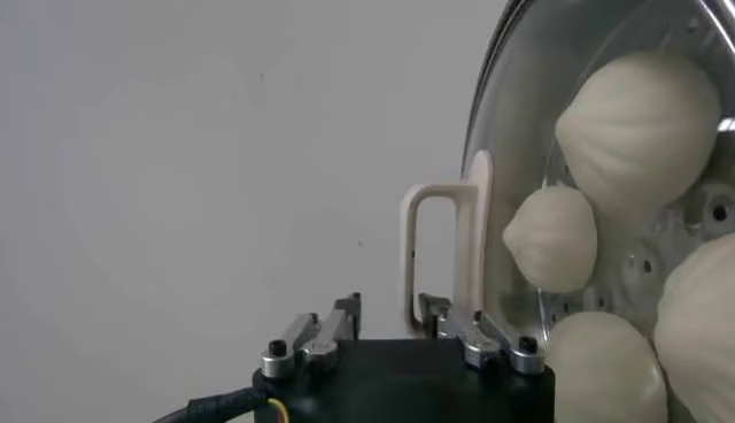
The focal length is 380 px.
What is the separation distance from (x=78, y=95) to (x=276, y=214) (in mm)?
306

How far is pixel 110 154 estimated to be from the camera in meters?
0.518

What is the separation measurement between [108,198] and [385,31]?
0.447 metres

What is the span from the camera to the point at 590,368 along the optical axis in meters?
0.197

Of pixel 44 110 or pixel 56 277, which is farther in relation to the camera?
pixel 56 277

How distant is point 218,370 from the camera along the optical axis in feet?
1.906

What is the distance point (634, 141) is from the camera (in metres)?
0.173

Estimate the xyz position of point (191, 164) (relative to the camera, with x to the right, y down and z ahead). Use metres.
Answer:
(-0.250, -0.069, 0.521)

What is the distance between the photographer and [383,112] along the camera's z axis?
50.6 centimetres

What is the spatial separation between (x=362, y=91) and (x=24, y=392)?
2.239 ft

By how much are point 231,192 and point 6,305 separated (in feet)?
1.250

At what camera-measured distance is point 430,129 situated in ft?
1.669

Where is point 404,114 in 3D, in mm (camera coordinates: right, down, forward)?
(45, -135, 506)

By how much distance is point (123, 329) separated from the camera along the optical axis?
1.853 feet

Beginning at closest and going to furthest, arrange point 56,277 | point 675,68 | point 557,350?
1. point 675,68
2. point 557,350
3. point 56,277

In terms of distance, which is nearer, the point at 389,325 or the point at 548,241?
the point at 548,241

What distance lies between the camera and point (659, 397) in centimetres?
18.4

